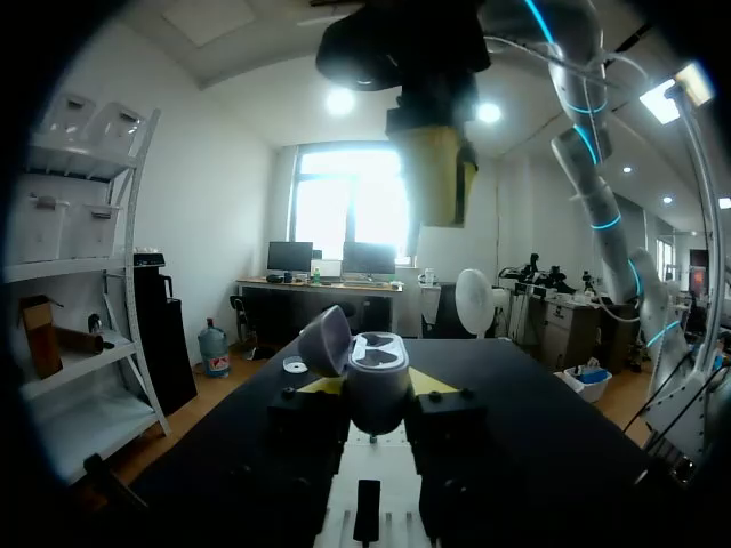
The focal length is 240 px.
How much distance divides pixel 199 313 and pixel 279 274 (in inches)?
43.26

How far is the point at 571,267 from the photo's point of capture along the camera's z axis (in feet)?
7.520

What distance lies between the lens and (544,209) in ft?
7.690

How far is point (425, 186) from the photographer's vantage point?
8.6 centimetres

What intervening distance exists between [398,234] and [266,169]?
191.3cm

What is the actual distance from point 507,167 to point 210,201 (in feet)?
11.535

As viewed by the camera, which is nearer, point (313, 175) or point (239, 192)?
point (239, 192)

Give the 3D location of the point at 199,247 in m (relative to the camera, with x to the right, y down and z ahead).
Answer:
(-1.598, -0.291, 1.727)

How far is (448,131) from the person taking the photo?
7.1cm

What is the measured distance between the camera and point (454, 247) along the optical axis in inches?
109.68

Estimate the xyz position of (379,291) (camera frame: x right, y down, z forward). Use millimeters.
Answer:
(29, 108, 2119)

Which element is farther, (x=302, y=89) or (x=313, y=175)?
(x=313, y=175)

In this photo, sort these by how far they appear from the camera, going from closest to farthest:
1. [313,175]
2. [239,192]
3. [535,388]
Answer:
[535,388], [239,192], [313,175]

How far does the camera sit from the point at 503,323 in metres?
2.481

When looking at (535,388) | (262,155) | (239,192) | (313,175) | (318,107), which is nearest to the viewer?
(535,388)

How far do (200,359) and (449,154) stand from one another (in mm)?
2500

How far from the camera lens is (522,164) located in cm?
238.7

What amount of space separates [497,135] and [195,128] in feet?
10.018

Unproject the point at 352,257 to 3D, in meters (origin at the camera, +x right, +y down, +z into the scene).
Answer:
(-0.265, -0.241, 2.626)

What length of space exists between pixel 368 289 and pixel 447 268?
1164 millimetres

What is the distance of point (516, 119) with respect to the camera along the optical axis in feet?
5.517

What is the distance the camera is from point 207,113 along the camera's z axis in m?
1.397

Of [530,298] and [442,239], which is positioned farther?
[442,239]
